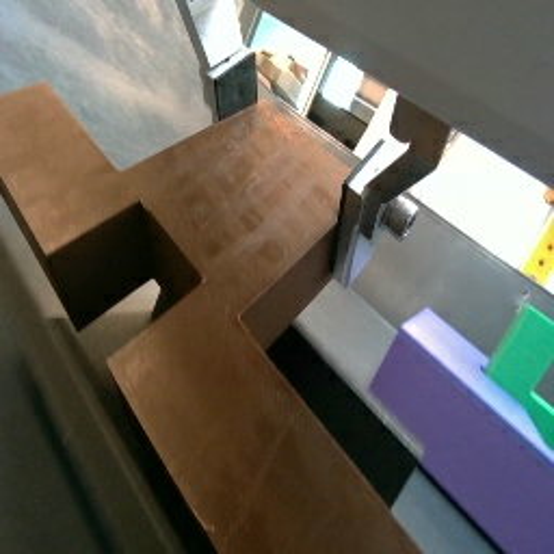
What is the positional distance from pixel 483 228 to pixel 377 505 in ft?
3.489

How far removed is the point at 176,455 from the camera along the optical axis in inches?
2.65

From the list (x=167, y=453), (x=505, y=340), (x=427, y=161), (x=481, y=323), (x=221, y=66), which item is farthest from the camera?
(x=481, y=323)

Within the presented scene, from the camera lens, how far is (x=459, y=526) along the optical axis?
0.198 m

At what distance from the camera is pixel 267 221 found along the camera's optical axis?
0.107 meters

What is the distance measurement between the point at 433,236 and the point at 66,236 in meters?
0.515

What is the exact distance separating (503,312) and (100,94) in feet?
1.713

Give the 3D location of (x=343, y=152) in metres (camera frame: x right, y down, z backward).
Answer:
(0.124, -0.161, -0.582)

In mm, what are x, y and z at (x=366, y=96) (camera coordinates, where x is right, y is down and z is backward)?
(859, -1214, -3012)

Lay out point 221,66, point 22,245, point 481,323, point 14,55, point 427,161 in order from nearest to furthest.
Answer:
1. point 427,161
2. point 221,66
3. point 22,245
4. point 14,55
5. point 481,323

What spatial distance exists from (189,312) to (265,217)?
3.6 centimetres

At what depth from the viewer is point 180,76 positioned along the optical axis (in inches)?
15.21

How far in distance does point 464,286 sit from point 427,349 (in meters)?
0.318

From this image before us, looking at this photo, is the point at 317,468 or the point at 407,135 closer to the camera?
the point at 317,468

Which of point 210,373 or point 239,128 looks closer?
point 210,373

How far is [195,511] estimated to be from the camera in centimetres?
6.3

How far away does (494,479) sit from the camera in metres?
0.199

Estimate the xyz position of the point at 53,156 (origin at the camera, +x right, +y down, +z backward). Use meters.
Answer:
(-0.068, -0.028, -0.105)

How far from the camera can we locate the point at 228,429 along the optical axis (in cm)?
7.2

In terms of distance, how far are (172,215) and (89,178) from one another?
27 mm

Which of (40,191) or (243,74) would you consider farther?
(243,74)

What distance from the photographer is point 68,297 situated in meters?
0.097

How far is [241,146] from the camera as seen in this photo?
125 mm
